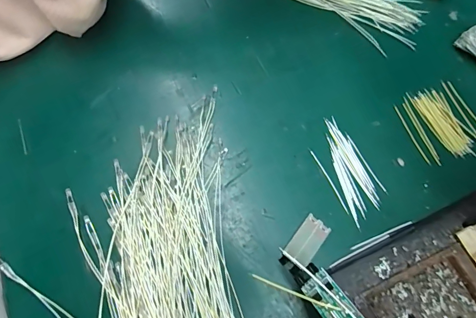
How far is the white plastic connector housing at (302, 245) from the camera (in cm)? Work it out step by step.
Endpoints: (322, 221), (287, 269)
Real span ≈ 3.7 cm
Span in pixels = √((322 − 287)² + (269 − 221)²) = 59 px
Focal length ≈ 350 px
Distance from the camera = focal length × real span / span in pixels = 350 × 3.7 / 59 = 21.9 cm
